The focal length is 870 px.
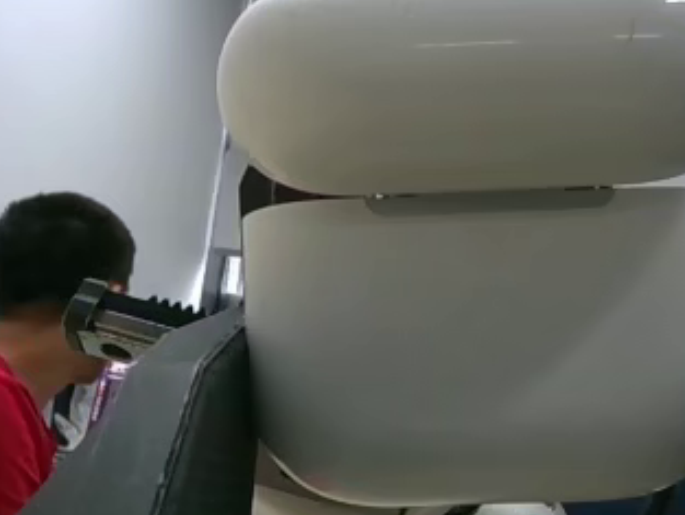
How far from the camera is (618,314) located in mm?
84

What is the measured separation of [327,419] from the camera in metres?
0.089

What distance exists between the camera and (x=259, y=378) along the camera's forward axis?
0.300 ft

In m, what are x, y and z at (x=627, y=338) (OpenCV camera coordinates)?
(0.028, 0.008, 0.083)

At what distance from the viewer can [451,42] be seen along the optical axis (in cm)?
7.6

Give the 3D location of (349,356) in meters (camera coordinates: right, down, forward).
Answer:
(0.000, 0.010, 0.089)

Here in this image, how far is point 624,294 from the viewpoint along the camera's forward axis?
84 mm

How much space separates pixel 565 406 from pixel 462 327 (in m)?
0.013

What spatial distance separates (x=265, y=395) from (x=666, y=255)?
0.044 meters

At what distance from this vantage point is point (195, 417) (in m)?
0.075

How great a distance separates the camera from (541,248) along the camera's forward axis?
8.6 centimetres

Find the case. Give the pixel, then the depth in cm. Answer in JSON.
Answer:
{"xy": [489, 242], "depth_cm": 8.7}

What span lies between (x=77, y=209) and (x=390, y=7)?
101.3 centimetres

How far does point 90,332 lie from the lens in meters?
0.164
